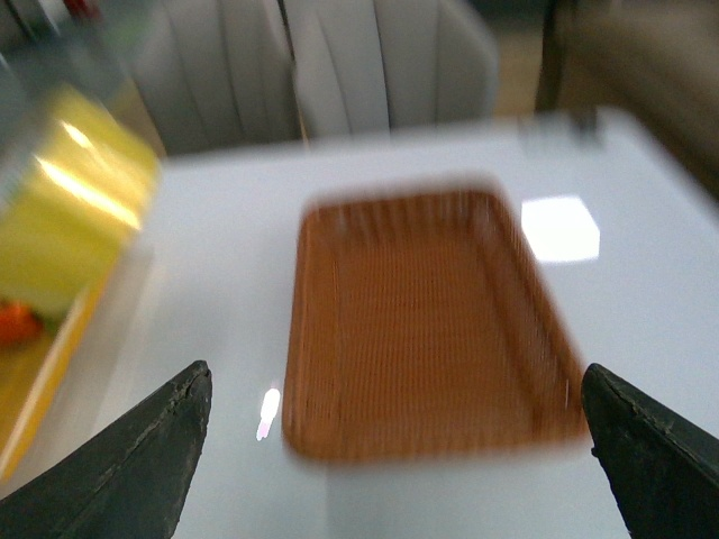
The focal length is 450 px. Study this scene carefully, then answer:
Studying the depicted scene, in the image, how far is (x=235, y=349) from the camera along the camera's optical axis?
19.47 inches

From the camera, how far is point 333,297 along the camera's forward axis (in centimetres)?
51.4

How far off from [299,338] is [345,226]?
0.665 feet

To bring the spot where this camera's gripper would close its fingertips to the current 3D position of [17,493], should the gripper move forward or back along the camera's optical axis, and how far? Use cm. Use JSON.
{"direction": "back", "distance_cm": 3.8}

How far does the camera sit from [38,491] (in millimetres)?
62

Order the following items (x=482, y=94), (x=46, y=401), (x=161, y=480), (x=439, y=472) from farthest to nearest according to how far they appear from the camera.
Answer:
(x=482, y=94)
(x=46, y=401)
(x=439, y=472)
(x=161, y=480)

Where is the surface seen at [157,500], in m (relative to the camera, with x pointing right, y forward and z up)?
(-0.035, 0.078, -0.040)

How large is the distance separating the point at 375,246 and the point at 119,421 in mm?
510

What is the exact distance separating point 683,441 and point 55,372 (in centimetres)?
53.0

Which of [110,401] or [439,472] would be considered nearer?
[439,472]

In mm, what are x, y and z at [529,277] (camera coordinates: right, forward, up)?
(165, 434, -3)

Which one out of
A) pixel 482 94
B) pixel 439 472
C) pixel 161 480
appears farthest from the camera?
pixel 482 94

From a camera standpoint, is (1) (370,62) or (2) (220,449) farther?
(1) (370,62)

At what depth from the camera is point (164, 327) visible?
0.533m

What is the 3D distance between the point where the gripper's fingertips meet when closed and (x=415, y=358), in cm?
36.2

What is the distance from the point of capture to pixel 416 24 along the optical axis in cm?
99.7

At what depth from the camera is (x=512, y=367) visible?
0.434 metres

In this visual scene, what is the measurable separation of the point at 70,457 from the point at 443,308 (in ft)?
1.480

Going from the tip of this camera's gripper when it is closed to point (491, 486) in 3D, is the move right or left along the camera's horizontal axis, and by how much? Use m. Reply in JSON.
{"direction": "right", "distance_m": 0.100}

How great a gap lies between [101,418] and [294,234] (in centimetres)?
32.2

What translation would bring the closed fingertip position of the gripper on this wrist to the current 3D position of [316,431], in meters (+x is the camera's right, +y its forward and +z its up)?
(-0.045, 0.280, -0.112)

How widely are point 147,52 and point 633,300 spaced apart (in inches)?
51.39

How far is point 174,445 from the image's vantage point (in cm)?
8.2

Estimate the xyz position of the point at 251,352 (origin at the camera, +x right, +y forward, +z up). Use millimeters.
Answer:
(-119, 490, -85)

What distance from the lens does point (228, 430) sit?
42.3 centimetres

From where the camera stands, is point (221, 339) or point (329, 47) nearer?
point (221, 339)

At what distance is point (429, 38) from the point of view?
1.010 metres
